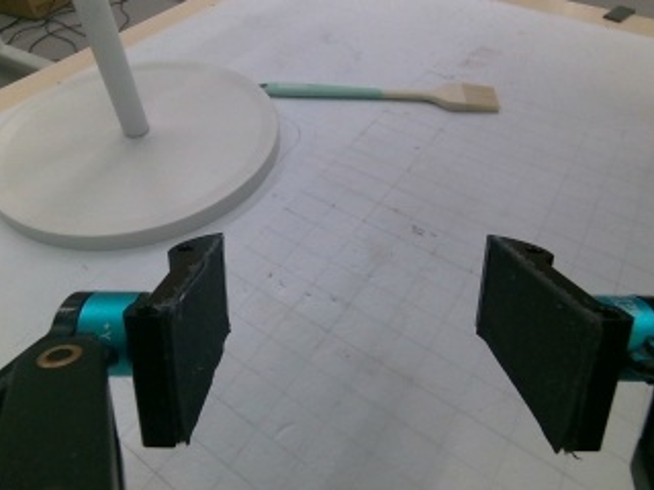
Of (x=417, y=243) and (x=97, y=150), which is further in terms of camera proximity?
(x=97, y=150)

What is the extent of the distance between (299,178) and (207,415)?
16.7 cm

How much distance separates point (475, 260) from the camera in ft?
0.86

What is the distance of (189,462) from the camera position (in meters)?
0.19

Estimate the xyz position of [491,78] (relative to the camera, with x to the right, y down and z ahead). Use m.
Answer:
(0.146, -0.148, 0.398)

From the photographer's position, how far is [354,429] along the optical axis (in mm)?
198

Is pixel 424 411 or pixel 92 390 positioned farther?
pixel 424 411

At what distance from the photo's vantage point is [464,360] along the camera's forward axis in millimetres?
222

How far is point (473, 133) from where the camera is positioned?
344 millimetres

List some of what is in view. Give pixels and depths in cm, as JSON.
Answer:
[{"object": "brush", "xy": [389, 94], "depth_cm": 37.0}]

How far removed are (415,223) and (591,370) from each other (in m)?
0.21

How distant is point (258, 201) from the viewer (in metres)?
0.29

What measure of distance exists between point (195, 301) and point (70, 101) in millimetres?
342

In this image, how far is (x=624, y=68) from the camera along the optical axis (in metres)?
0.41

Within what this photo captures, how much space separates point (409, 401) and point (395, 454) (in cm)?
2.5

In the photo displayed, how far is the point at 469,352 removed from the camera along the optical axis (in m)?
0.23

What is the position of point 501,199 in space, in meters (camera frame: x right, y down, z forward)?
(0.116, -0.030, 0.298)
